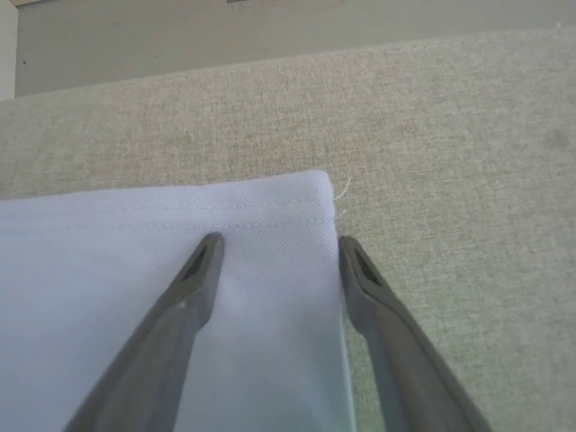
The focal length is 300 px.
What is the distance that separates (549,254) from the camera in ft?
0.336

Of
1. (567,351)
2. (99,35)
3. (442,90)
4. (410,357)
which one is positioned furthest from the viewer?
(99,35)

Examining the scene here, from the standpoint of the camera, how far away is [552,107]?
0.385 ft

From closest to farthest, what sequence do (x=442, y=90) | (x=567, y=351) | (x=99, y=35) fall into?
1. (x=567, y=351)
2. (x=442, y=90)
3. (x=99, y=35)

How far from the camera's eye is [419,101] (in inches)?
4.63

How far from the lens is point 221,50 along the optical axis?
0.508m

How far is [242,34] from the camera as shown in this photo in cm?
51.2

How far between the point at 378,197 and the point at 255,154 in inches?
1.91

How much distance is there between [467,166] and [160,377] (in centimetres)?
11.5

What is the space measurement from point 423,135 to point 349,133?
0.088 ft

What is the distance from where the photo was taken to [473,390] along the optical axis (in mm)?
93

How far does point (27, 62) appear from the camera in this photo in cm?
49.8

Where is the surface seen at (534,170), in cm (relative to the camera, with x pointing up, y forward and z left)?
(1.6, 10.9, -8.9)

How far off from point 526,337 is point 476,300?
19mm

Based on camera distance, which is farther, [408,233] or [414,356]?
[408,233]

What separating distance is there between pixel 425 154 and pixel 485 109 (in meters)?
0.032

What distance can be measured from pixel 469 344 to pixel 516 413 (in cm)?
2.5

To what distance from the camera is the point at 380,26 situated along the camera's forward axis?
1.710 feet

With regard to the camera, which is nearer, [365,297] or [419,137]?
[365,297]

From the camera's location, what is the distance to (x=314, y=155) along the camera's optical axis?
0.378 feet

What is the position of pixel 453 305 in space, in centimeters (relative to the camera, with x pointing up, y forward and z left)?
(-2.9, 9.8, -5.3)

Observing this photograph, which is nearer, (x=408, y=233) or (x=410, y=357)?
(x=410, y=357)

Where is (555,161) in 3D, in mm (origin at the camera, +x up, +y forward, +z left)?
(20, 110, -98)
